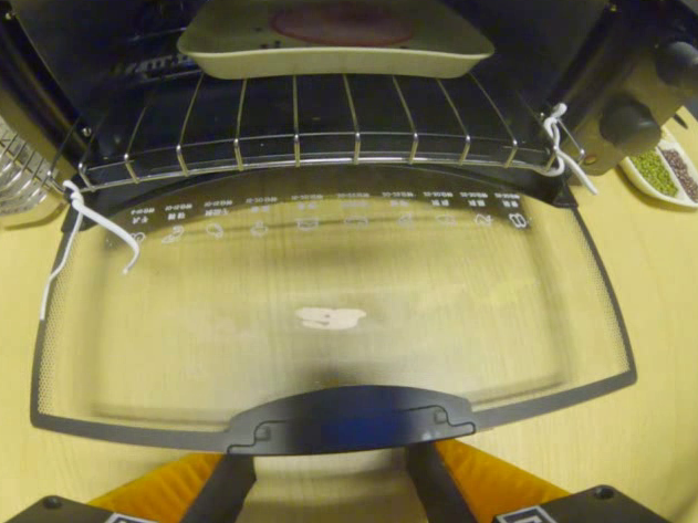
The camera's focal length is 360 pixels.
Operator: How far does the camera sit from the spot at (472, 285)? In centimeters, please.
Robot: 17.3
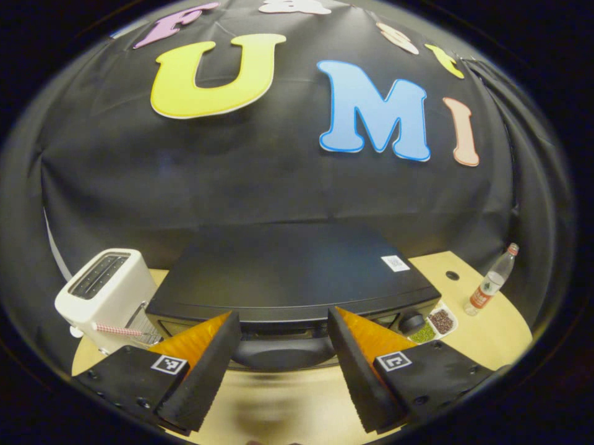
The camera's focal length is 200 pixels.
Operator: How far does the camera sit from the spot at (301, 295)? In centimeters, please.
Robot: 19.2
